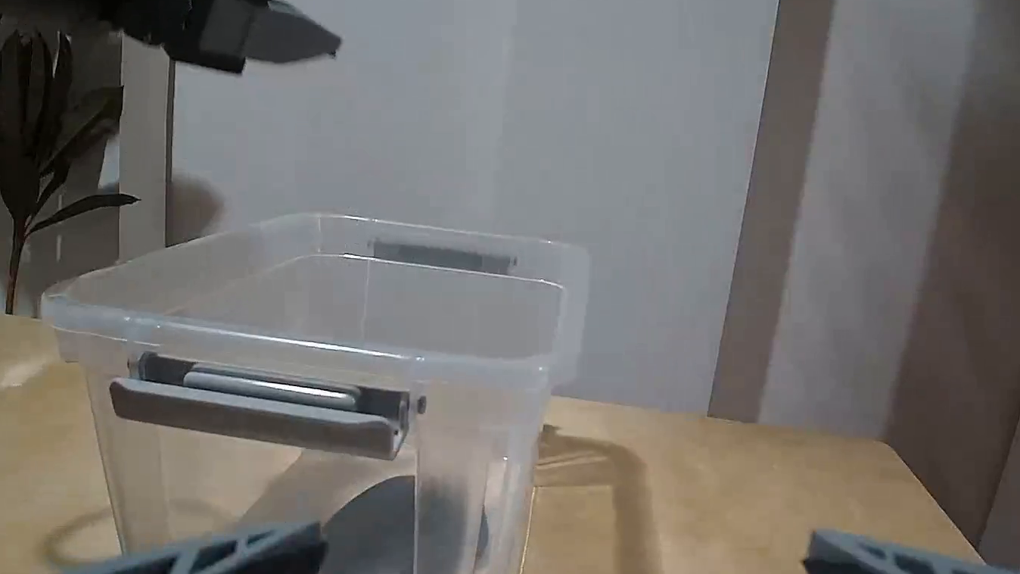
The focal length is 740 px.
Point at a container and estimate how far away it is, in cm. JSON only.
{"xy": [336, 372], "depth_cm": 23.7}
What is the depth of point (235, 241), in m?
0.391
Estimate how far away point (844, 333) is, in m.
1.709
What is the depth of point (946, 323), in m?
1.691
